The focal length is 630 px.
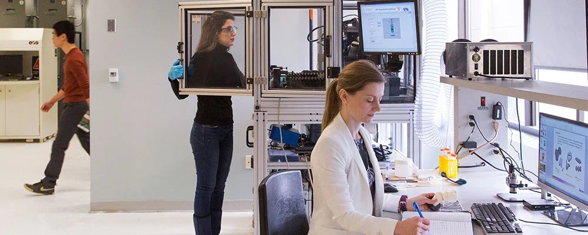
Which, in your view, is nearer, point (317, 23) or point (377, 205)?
point (377, 205)

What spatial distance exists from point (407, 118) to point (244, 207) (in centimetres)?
171

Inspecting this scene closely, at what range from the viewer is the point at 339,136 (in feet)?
7.16

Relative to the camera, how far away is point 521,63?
266 cm

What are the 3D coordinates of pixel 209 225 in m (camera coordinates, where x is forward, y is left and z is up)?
(3.63, 0.49, -0.63)

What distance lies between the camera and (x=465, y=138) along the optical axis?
3.10 m

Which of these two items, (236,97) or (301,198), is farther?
(236,97)

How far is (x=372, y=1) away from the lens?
339 cm

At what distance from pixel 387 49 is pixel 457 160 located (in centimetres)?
78

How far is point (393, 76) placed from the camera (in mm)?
3621

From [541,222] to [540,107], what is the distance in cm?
150

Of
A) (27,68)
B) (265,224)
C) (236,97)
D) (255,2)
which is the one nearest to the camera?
(265,224)

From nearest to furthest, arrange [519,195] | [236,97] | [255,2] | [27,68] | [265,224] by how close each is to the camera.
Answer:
[265,224] → [519,195] → [255,2] → [236,97] → [27,68]

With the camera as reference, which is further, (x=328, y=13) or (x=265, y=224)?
(x=328, y=13)

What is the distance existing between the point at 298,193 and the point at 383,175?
847mm

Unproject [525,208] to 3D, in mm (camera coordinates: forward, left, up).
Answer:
(2447, -900, -356)

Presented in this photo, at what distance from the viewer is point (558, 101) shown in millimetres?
1798

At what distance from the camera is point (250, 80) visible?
3412 millimetres

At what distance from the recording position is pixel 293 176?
2320 millimetres

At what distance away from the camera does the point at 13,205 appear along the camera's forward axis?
4.96m

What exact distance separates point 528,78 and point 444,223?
0.86 m

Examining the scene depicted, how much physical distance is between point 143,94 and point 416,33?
7.17ft

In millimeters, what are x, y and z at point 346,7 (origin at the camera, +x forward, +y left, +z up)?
(3758, -314, 655)
